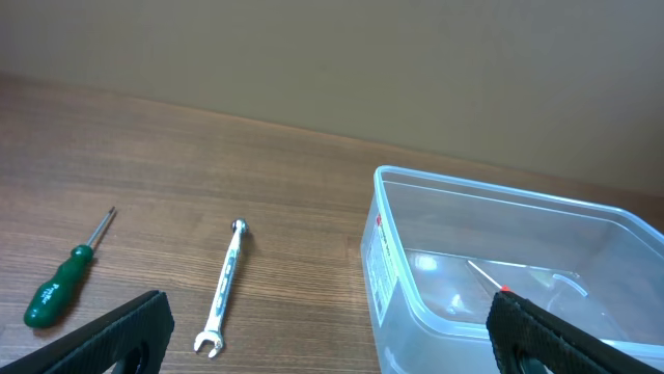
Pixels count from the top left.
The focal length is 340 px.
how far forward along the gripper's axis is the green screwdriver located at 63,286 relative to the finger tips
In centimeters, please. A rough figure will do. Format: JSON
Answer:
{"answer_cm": 12}
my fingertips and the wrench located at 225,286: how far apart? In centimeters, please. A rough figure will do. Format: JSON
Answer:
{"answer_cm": 21}
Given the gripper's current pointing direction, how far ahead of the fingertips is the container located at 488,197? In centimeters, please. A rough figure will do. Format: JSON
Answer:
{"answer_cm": 24}
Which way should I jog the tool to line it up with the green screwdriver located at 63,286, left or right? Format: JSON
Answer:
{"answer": "left"}
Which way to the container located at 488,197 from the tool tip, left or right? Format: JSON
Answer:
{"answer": "right"}
